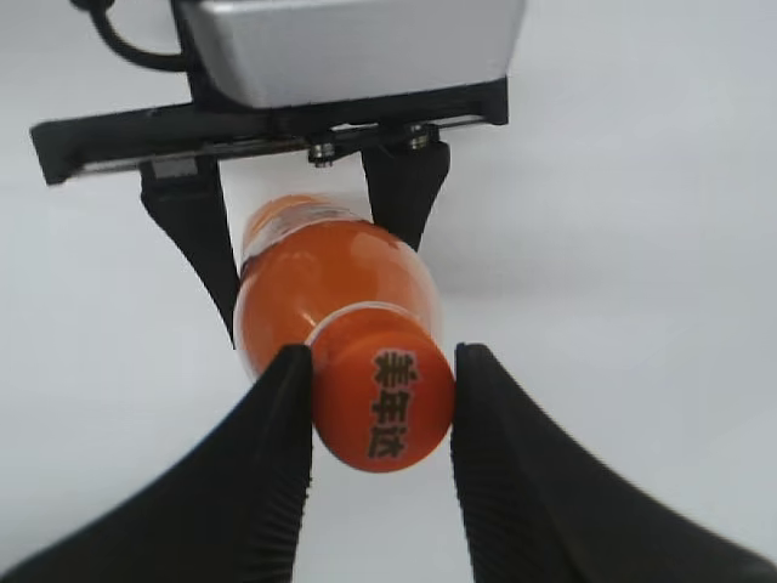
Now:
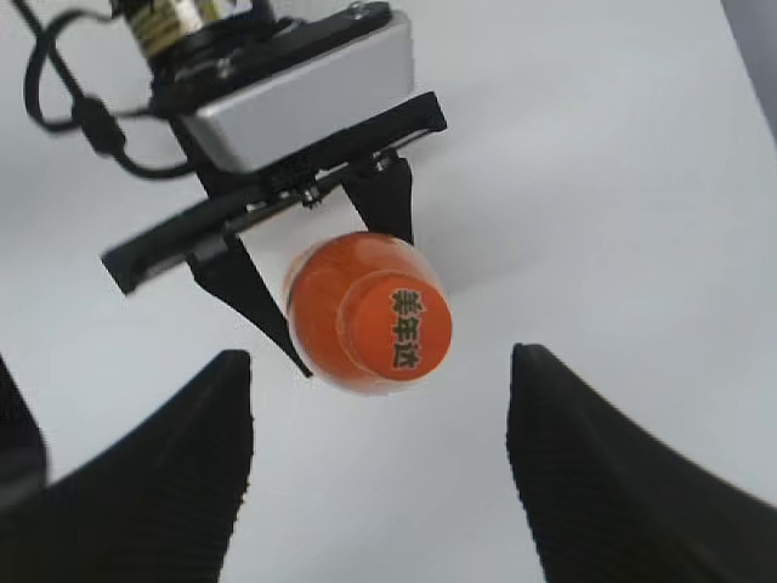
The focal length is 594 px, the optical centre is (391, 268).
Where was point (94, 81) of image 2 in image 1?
out of view
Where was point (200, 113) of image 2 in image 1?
[207, 6]
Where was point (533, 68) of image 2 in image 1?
[608, 83]
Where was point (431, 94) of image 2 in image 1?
[504, 80]
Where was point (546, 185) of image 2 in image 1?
[573, 215]
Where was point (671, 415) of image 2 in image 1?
hidden
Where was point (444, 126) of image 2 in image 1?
[504, 122]
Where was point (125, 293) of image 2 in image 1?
[49, 183]
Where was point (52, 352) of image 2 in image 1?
out of view
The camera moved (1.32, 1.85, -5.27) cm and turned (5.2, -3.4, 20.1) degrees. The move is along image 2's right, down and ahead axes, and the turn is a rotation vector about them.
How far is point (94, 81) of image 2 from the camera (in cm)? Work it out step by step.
In image 1: out of view, so can't triangulate
Depth by eye ≈ 38.0 cm
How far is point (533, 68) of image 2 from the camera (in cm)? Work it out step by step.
In image 1: (608, 83)
Lens distortion: small
Corrected for the turn = (608, 83) rotated by (-5.2, 3.4, -20.1) degrees = (574, 69)
Parallax in x = 574 − 533 = 41 px
Pixels from centre = 574 − 391 = 183 px
Depth = (focal length × move right − pixels from centre × move ahead) ÷ parallax = (594 × 1.32 − 183 × (-5.27)) ÷ 41 = (784.08 − (-964.41)) ÷ 41 = 1748.49 ÷ 41 = 42.6 cm
